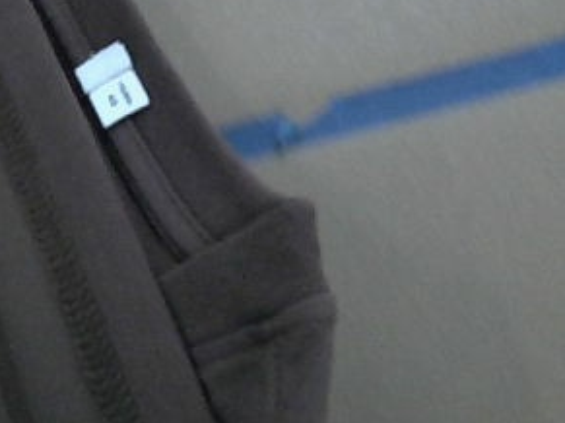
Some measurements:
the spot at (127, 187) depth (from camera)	20.6 centimetres.
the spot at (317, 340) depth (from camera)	19.5 centimetres.
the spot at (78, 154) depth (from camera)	20.2 centimetres.
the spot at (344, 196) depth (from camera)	20.6 centimetres.
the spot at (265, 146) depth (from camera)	20.9 centimetres.
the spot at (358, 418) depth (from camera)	19.4 centimetres.
